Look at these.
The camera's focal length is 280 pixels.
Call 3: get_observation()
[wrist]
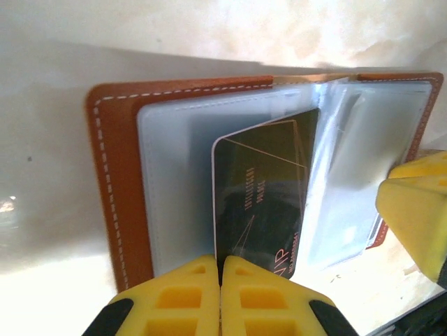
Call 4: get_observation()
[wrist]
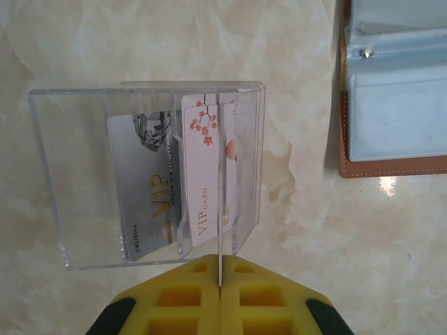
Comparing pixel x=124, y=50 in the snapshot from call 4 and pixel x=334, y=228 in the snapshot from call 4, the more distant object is pixel x=334, y=228 in the snapshot from call 4.
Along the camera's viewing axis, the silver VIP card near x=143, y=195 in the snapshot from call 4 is 158 mm out.
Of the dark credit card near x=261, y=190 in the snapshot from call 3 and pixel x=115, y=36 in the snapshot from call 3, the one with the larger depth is the dark credit card near x=261, y=190 in the snapshot from call 3.
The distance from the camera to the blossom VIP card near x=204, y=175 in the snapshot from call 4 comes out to 162 mm.
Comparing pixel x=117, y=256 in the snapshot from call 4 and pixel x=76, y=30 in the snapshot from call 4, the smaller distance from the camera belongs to pixel x=76, y=30 in the snapshot from call 4.
